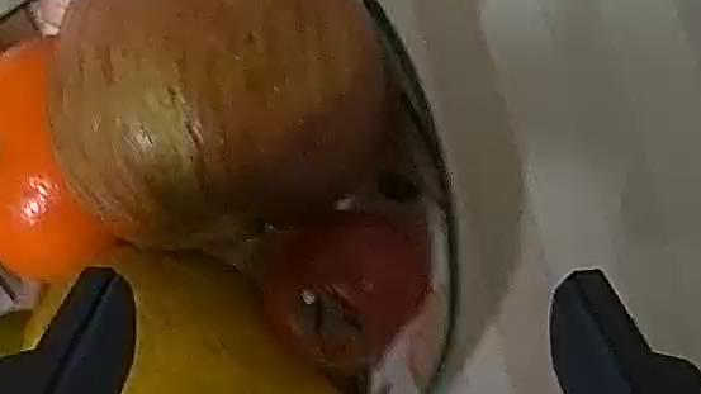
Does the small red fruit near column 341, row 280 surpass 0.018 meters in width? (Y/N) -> Y
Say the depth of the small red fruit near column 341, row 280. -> Roughly 0.142 meters from the viewpoint.
